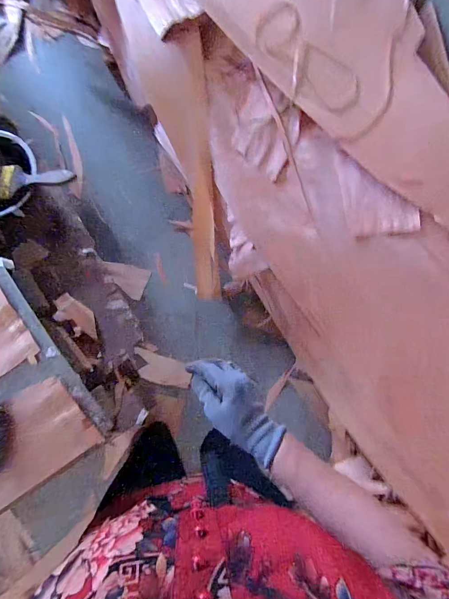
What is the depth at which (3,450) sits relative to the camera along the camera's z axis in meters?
0.412

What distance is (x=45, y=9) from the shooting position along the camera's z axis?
1283 millimetres

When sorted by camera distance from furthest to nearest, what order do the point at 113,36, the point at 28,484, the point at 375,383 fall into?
the point at 113,36, the point at 375,383, the point at 28,484

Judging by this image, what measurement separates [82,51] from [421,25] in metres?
1.314

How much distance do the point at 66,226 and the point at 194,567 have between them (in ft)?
1.902

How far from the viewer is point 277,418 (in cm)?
122.0

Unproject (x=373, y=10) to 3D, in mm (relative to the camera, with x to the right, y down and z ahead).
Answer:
(367, -714, 764)

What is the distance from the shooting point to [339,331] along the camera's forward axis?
0.946 metres

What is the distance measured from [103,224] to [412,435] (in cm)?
125.9

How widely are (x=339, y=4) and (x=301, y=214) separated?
1.696ft

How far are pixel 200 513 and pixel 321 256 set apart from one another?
77.5cm

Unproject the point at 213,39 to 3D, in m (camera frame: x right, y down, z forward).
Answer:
(-0.030, -0.736, 0.870)

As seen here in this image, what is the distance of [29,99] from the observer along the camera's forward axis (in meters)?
1.283

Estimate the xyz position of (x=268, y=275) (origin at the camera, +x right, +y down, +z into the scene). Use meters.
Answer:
(0.141, -0.079, 1.002)

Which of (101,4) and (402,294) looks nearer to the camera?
(402,294)

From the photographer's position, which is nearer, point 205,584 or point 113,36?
point 205,584

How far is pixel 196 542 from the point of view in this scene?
245 millimetres

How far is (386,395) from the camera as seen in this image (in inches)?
37.67

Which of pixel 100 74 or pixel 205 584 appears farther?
pixel 100 74

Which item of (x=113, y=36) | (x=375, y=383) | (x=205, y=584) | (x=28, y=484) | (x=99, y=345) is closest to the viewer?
(x=205, y=584)

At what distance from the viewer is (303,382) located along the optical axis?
1.200 m

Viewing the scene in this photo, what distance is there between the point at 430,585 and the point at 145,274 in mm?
1125

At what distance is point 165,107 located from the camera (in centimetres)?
99.5
